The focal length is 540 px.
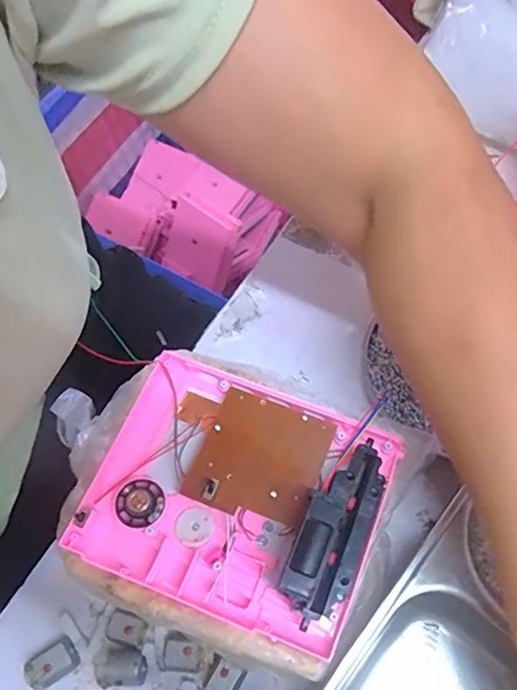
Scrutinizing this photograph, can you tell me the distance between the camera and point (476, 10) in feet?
1.363

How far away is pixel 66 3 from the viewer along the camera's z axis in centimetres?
19.7

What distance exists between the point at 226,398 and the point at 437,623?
0.187 metres

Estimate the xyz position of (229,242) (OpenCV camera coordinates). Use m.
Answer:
(-0.043, -0.159, 0.890)

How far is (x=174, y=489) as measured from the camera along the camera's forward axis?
324mm

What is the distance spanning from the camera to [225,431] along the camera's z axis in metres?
0.330

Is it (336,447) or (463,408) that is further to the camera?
(336,447)

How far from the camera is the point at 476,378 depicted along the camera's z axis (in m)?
0.217

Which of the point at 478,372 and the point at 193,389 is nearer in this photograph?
the point at 478,372

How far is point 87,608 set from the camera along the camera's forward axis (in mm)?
327

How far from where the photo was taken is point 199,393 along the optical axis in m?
0.352

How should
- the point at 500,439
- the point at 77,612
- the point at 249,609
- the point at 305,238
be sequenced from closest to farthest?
1. the point at 500,439
2. the point at 249,609
3. the point at 77,612
4. the point at 305,238

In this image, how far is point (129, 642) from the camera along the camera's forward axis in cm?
30.3

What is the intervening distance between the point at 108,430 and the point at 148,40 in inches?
8.50

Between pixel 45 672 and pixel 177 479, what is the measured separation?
12.8 cm

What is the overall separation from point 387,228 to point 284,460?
0.151 m

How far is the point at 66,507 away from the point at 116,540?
0.037m

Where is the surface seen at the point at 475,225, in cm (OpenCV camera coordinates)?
(9.0, -4.8, 22.2)

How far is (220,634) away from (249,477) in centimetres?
8.6

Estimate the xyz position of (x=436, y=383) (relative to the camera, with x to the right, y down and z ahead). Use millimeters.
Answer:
(81, 18, 236)

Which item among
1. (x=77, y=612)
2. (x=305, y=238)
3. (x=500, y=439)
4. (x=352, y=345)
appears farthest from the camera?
(x=305, y=238)

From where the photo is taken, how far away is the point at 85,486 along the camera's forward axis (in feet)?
1.045

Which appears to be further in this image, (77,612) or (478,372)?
(77,612)
